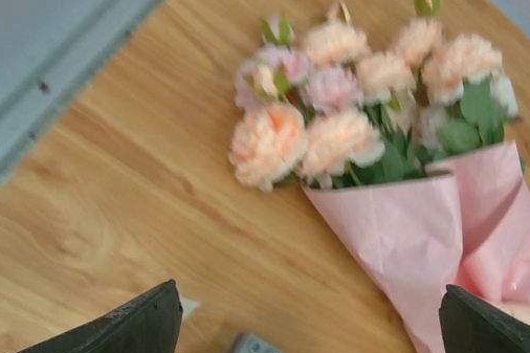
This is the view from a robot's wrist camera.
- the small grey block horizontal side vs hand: left
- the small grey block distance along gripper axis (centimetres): 7
